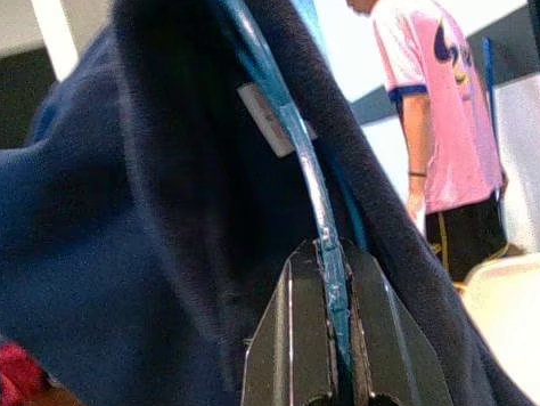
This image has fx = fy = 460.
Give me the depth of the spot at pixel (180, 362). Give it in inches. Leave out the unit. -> 5.0
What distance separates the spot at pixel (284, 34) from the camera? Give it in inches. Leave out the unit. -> 3.9
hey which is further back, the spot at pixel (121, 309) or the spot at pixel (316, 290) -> spot at pixel (121, 309)
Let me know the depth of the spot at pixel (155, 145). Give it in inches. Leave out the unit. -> 4.2
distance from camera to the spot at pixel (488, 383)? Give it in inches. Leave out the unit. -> 4.6
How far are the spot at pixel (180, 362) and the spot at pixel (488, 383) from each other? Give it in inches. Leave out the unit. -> 3.2
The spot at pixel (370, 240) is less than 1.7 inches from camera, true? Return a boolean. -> false
